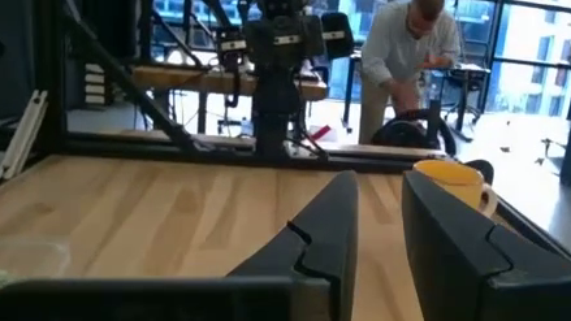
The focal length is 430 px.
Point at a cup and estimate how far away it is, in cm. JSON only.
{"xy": [476, 195], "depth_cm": 49.8}
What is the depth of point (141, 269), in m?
0.427
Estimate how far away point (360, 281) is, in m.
0.453
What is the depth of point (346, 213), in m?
0.081
